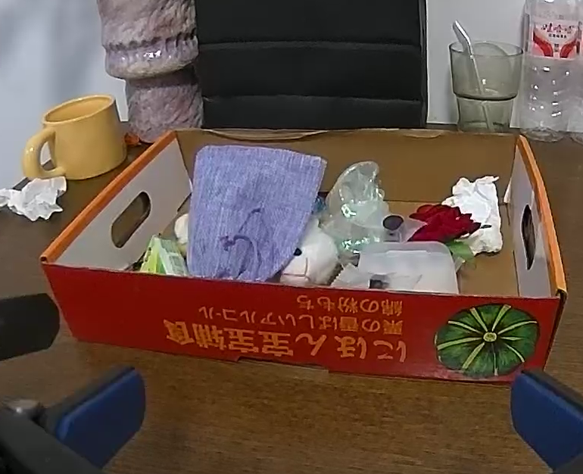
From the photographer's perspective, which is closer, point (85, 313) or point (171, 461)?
point (171, 461)

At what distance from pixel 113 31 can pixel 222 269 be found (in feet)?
1.360

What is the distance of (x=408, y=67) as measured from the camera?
55.9 centimetres

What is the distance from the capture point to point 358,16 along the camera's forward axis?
0.549 meters

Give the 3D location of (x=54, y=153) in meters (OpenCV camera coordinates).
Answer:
(-0.286, -0.100, 0.633)

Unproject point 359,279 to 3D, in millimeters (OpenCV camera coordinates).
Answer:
(41, 26, 340)

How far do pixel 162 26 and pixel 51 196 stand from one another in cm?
23.5

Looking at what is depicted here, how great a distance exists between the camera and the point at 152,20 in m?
0.616

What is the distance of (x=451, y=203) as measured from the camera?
17.86 inches

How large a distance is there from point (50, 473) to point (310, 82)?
57.5 cm

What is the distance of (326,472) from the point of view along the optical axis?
11.18 inches

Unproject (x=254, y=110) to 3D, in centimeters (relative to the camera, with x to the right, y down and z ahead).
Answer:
(-4.4, -14.6, 63.9)

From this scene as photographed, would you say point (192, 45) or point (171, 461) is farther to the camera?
point (192, 45)

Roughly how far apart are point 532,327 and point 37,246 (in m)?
0.453

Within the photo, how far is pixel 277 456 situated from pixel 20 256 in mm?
350

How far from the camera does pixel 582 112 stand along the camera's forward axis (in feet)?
1.923

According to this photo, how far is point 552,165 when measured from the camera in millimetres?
569

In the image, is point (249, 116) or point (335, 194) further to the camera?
point (249, 116)

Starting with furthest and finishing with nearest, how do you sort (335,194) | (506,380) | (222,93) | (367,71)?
(222,93) > (367,71) > (335,194) > (506,380)

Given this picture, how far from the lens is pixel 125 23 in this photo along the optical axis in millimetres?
616

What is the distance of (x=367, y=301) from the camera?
30.3 cm

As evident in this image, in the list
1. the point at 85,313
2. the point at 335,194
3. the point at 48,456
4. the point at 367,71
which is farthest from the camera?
the point at 367,71

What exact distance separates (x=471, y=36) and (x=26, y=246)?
55.7 centimetres
